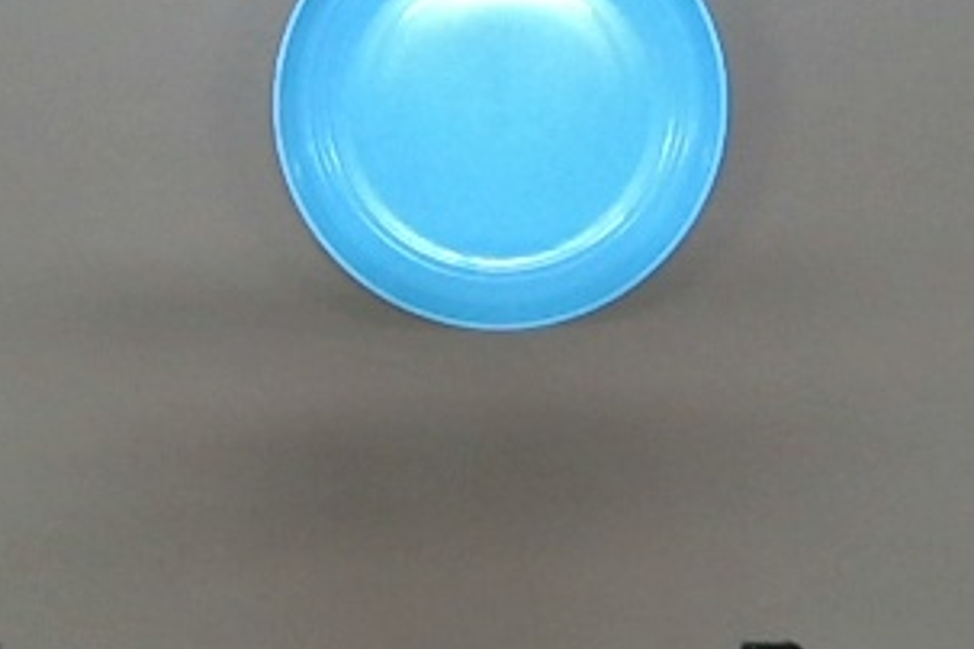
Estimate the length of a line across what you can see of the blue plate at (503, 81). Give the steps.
Actual size ≈ 19.7 cm
Edge pixels: (274, 104), (724, 104)
Size in pixels = 724 - 274 = 450 px
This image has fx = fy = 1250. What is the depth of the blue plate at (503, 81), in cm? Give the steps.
Depth = focal length · actual size / size in pixels = 1250 · 19.7 / 450 = 54.7 cm
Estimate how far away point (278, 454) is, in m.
0.592
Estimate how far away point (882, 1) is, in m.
0.557
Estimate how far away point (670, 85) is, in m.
0.554
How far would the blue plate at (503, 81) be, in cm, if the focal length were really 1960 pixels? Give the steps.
Depth = focal length · actual size / size in pixels = 1960 · 19.7 / 450 = 85.8 cm
